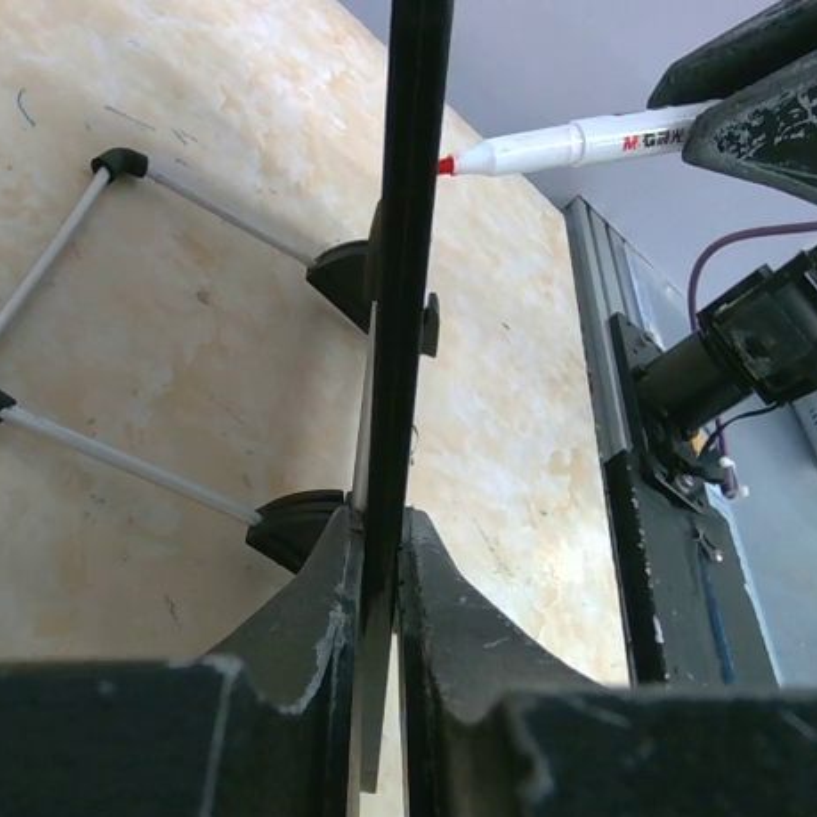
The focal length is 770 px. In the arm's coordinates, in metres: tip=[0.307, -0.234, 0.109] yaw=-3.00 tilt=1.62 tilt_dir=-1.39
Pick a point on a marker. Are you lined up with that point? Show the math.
Marker: pixel (638, 134)
Spot straight below the gripper: (159, 705)
Offset right in the image ≈ 0.020 m
Offset up in the image ≈ 0.076 m
Image right, in the arm's axes = (cos(yaw), sin(yaw)) = (cos(-3.00), sin(-3.00)) = (-0.990, -0.141)
Image up, in the arm's axes = (-sin(yaw), cos(yaw)) = (0.141, -0.990)
Move = offset right × image right + offset up × image up = 0.020 × (-0.990, -0.141) + 0.076 × (0.141, -0.990) = (-0.009, -0.078) m
Target = tip + move = (0.307, -0.234) + (-0.009, -0.078) = (0.298, -0.312) m
Distance to move = √((-0.009)² + (-0.078)²) = 0.079 m
Lined up (within 0.02 m)? 0.079 ≥ 0.02, so no
